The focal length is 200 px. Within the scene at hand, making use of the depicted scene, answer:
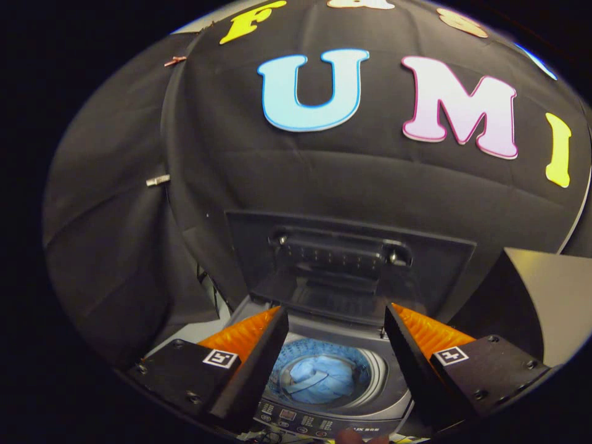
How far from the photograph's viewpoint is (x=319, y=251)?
25.4 centimetres

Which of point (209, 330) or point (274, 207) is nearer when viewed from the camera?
point (274, 207)

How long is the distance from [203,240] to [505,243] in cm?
121.9

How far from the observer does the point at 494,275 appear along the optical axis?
153 millimetres

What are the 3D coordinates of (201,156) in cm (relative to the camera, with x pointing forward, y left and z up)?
(68.4, 37.6, 28.3)

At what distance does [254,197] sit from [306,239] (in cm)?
45.5

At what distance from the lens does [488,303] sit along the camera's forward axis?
14.5 centimetres

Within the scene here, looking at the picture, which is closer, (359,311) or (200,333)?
(359,311)

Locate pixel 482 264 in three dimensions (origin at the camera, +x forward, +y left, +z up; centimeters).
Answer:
(44.3, -60.8, -15.9)

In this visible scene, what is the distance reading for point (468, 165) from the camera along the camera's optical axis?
0.37 metres

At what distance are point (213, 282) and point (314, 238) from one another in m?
1.04

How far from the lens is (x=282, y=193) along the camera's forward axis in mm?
620

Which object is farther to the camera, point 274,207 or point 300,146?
point 274,207

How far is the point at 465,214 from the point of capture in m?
0.42

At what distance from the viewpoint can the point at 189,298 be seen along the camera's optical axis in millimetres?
1024

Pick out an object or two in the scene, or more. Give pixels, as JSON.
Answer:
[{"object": "pale panel", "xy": [560, 296]}, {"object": "drum", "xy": [362, 364]}]

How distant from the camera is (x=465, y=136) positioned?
336 mm

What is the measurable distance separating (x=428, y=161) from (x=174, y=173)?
0.91 m
